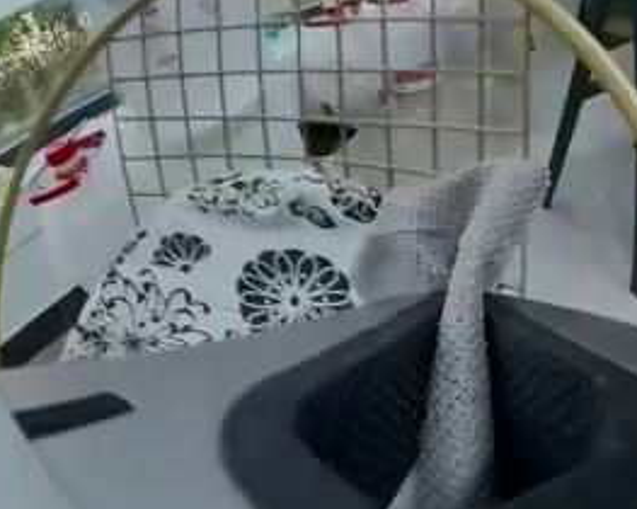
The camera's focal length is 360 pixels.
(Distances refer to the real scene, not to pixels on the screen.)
[request] Measure the spot at (168,267) to the spot at (623,284), straight line.
[reply] 107.6 cm
[request] Is it the spot at (250,132) or the spot at (168,267) that's closer to the camera?
[reply] The spot at (168,267)
[request] Which is farther from the spot the photo was taken from, the spot at (422,56) or the spot at (611,277)?
[reply] The spot at (422,56)
[request] Could you estimate how far the spot at (226,90) is from the camera?
[reply] 96.2 cm
[request] Give me the depth of the spot at (606,309).
[reply] 83.8 cm
[request] What's the distance from my viewpoint to the spot at (623,284)?
[reply] 83.9 cm
[request] Between the spot at (611,277) and the spot at (606,309), how far is it?
[reply] 10.5 cm
